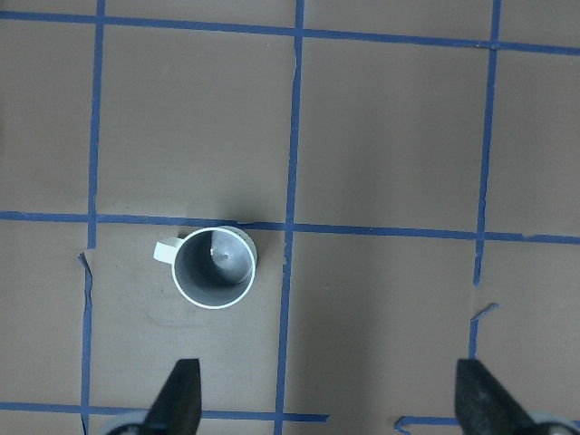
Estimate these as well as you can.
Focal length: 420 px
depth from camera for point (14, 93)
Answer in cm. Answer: 50.3 cm
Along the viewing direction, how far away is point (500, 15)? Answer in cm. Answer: 52.0 cm
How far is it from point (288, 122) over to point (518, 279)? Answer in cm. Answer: 35.1 cm
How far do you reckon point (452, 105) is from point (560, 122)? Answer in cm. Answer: 14.0 cm
